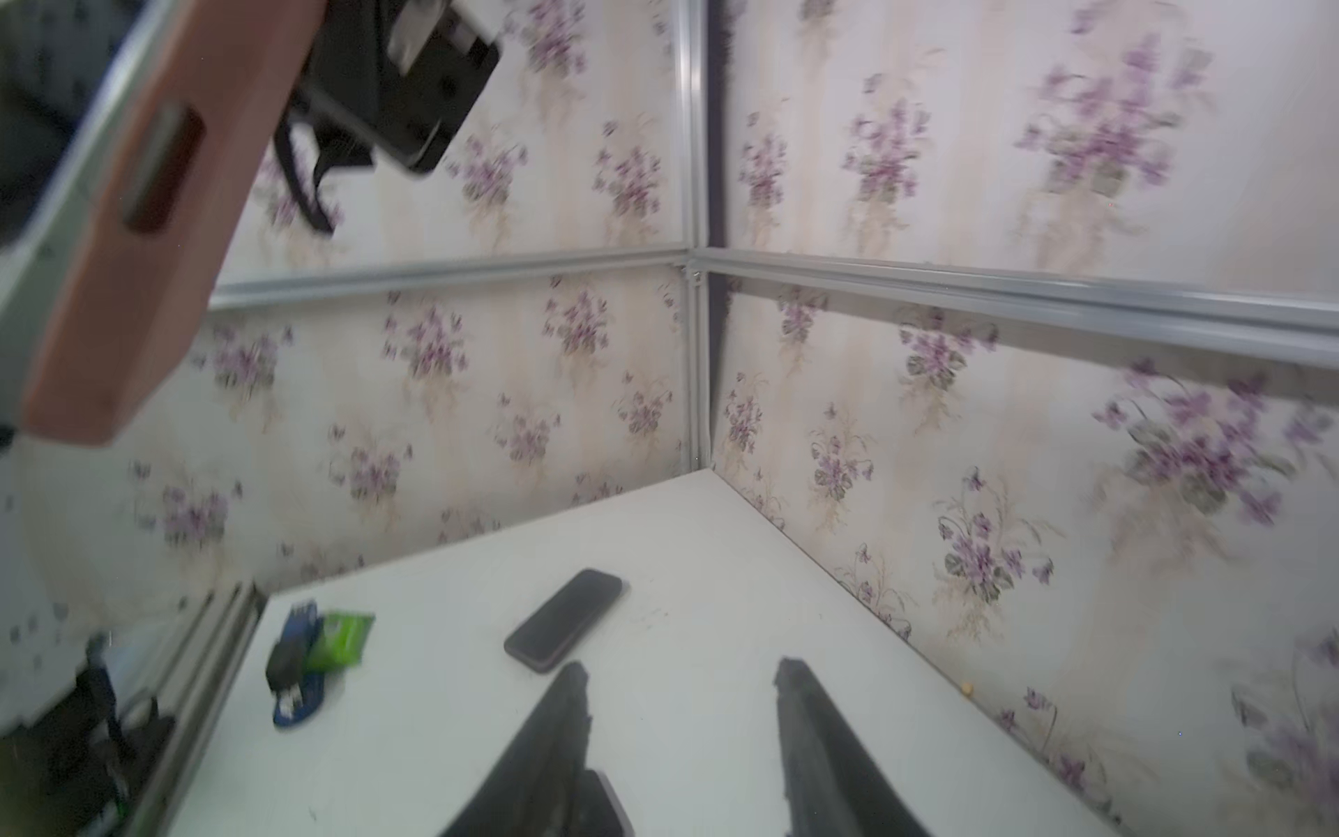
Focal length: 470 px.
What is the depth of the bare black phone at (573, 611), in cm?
56.0
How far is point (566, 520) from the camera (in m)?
0.80
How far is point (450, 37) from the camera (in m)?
0.20
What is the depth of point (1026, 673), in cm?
47.7
